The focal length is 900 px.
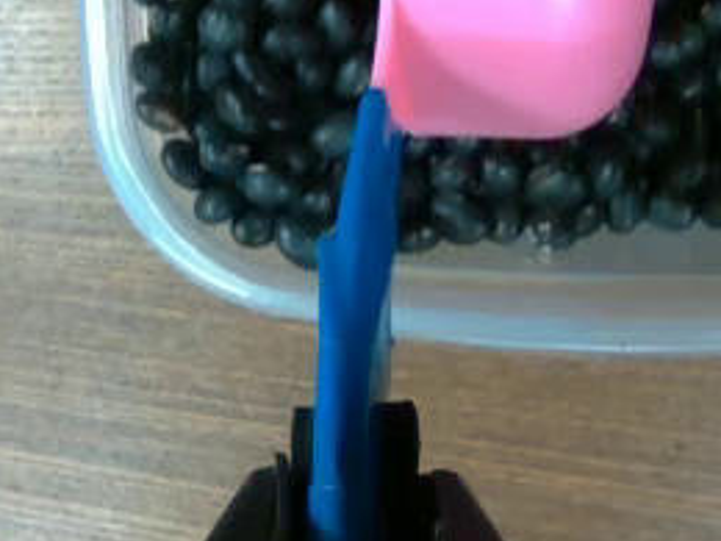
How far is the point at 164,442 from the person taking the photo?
0.818ft

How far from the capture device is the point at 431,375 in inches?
9.04

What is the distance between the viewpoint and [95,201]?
0.238 metres

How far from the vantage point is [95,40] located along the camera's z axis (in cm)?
15.1

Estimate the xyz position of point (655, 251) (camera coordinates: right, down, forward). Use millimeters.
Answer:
(56, -4, 172)

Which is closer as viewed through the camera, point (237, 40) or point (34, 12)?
point (237, 40)

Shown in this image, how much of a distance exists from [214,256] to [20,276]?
11.3 cm

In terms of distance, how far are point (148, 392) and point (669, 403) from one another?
13.4 centimetres

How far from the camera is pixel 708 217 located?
16.9cm

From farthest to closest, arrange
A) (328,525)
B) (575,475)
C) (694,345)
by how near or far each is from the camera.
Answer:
(575,475), (694,345), (328,525)

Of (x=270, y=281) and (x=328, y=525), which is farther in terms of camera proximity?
(x=270, y=281)

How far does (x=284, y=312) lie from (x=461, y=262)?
34 mm

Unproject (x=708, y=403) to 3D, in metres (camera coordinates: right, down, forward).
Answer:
(0.083, 0.031, 0.217)

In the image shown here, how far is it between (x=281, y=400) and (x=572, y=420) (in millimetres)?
74

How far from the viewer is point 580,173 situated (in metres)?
0.168

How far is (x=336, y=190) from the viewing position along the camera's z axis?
159mm

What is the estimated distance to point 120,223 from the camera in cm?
23.8

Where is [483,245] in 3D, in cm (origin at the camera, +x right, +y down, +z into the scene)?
(2.3, -0.5, 16.9)

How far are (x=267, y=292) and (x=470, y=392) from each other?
3.47 inches

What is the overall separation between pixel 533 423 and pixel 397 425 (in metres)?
0.145

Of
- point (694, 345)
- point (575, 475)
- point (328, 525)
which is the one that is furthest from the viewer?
point (575, 475)

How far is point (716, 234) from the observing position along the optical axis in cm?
17.1
